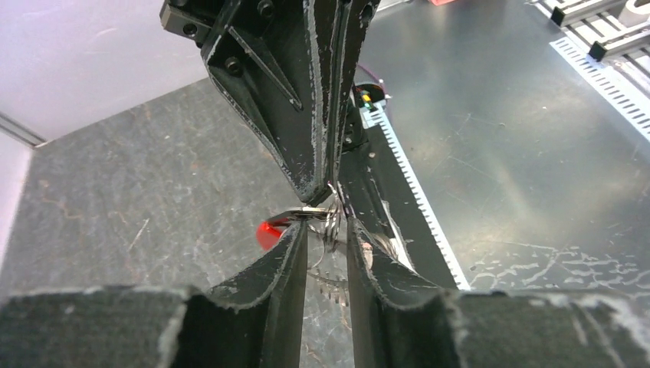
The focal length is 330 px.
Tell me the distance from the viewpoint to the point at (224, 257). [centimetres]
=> Approximately 56.4 cm.
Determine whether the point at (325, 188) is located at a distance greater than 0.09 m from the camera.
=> Yes.
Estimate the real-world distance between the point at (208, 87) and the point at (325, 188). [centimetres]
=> Approximately 75.6 cm.
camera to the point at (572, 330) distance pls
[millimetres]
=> Approximately 31 mm.
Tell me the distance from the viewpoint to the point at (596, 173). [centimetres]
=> Approximately 48.6 cm.
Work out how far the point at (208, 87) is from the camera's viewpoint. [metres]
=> Approximately 0.789 m.
